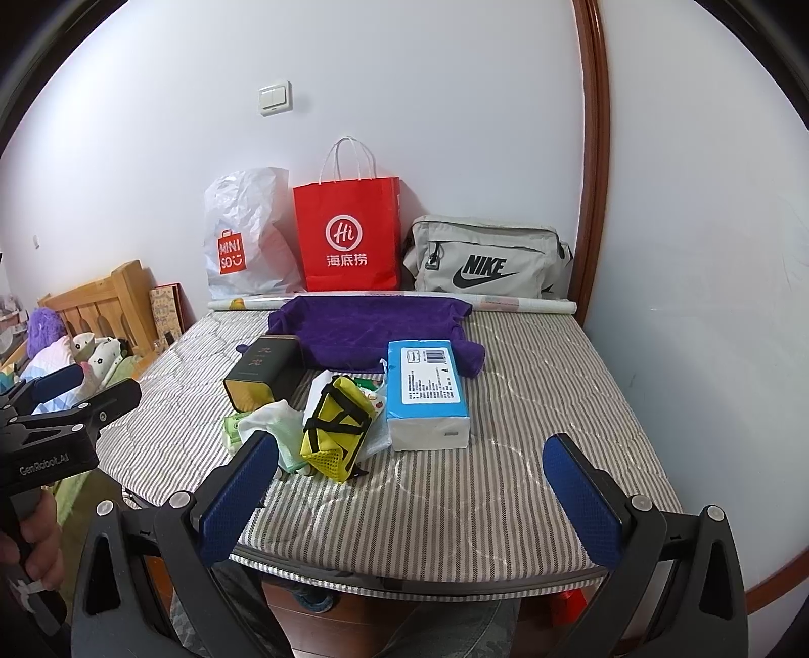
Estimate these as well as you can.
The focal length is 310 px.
Q1. Relative position in the image: is the grey Nike bag at <456, 254> right or left of the white plastic bag at <248, 259>?
A1. right

Q2. To put the white plastic bag at <248, 259> at the blue-white tissue pack, which way in the frame must it move? Answer with up or down.
A2. down

Q3. Is the purple towel at <344, 332> at a smaller or larger distance from the camera than the blue-white tissue pack? Say closer or farther.
A3. farther

Q4. Compared with the blue-white tissue pack, is the white plastic bag at <248, 259> on the right or the left in the picture?
A4. left

Q5. To drag the grey Nike bag at <456, 254> across to the blue-white tissue pack, does it go up or down in the image?
A5. down

